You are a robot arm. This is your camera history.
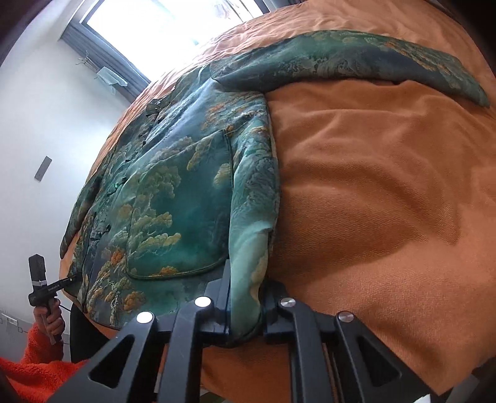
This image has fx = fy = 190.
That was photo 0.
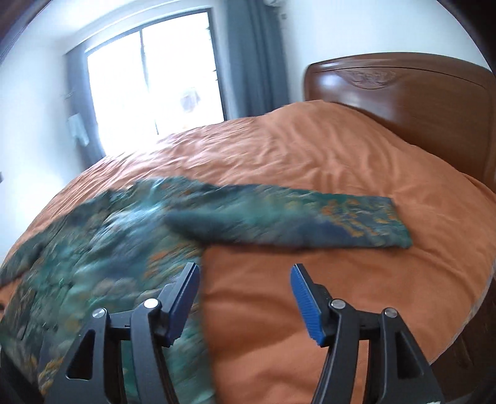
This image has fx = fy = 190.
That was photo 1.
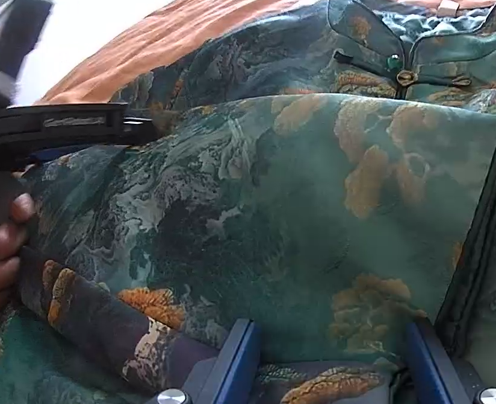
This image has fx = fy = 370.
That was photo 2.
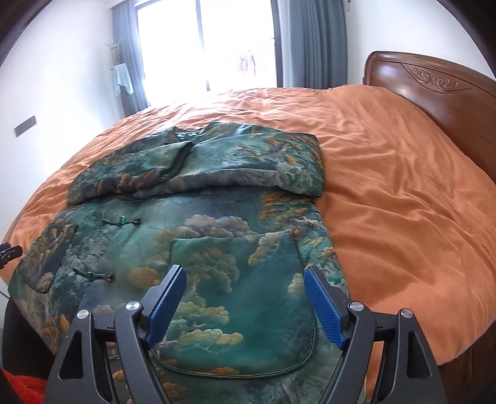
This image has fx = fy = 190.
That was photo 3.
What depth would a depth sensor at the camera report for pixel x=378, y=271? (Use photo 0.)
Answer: 81 mm from the camera.
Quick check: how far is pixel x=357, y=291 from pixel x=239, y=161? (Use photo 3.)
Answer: Estimated: 232 mm.
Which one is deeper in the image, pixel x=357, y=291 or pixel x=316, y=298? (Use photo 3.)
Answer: Pixel x=357, y=291 is the farther one.
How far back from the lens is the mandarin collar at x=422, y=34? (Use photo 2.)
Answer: Roughly 214 mm.
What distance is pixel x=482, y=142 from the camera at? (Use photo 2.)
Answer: 90 mm from the camera.
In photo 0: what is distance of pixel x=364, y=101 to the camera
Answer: Around 132 mm.
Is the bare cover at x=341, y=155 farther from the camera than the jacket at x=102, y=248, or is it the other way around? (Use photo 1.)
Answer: The bare cover is further away.
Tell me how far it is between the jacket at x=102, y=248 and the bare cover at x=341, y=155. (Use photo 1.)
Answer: Close to 688 mm.
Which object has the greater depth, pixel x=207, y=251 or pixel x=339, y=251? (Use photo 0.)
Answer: Farther: pixel x=207, y=251
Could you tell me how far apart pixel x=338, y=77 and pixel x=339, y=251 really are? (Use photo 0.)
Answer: 205 mm or so.
